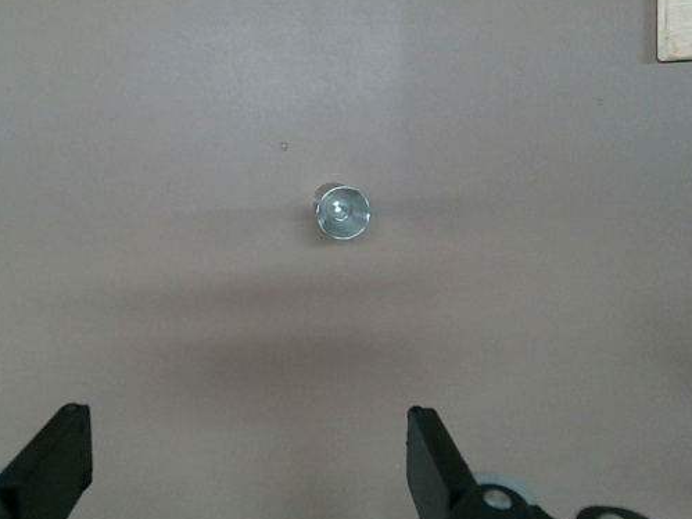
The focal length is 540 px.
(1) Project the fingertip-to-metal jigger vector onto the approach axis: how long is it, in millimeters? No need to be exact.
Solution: Approximately 340 mm.
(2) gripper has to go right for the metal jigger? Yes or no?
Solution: Yes.
